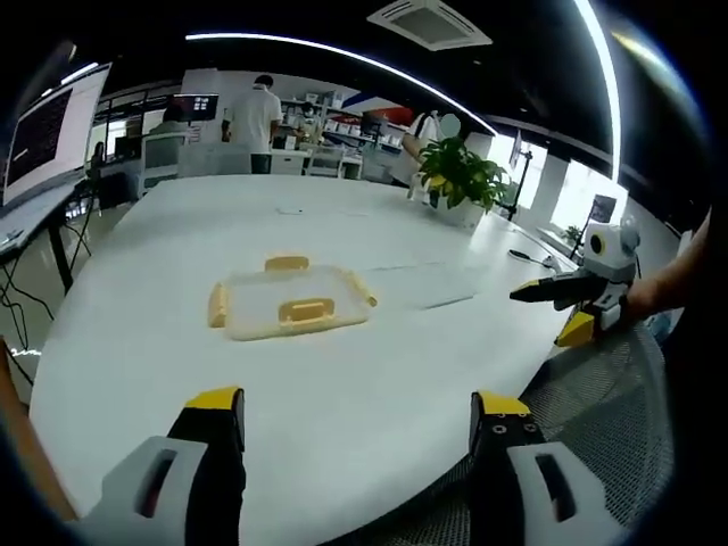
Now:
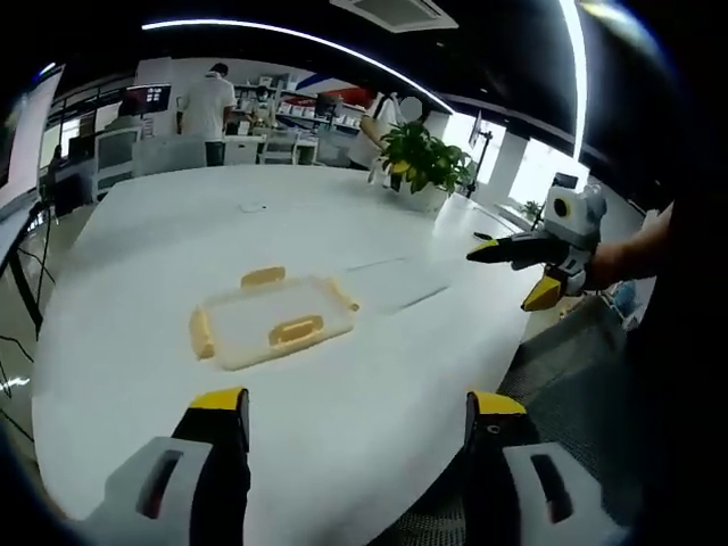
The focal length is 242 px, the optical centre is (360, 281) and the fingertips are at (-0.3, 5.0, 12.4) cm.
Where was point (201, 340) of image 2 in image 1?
[215, 310]
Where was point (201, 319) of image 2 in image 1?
[220, 291]
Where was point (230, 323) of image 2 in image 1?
[247, 301]
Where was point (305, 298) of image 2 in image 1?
[324, 287]
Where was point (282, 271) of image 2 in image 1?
[306, 261]
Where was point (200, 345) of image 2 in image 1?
[213, 315]
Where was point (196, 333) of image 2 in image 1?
[212, 304]
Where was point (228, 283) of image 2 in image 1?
[253, 267]
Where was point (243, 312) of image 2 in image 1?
[263, 293]
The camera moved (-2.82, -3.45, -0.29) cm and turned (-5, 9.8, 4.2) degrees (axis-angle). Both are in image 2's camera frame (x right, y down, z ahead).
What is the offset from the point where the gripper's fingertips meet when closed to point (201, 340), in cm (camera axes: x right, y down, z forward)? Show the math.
In image 1: (215, 310)
Lens distortion: too large to triangulate
Estimated depth ≈ 20.1 cm
Right of the camera ≈ -16.1 cm
Down from the camera ≈ 6.0 cm
From the fingertips = (right, down, depth) − fingertips = (-16.1, 6.0, 20.1) − (-0.3, 5.0, 12.4) = (-15.8, 1.0, 7.7) cm
Between the fingers? no
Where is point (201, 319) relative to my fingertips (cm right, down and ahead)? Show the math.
In image 1: (220, 291)
Lens distortion: too large to triangulate
Estimated depth ≈ 22.1 cm
Right of the camera ≈ -17.4 cm
Down from the camera ≈ 4.1 cm
From the fingertips = (right, down, depth) − fingertips = (-17.4, 4.1, 22.1) − (-0.3, 5.0, 12.4) = (-17.1, -0.9, 9.7) cm
Between the fingers? no
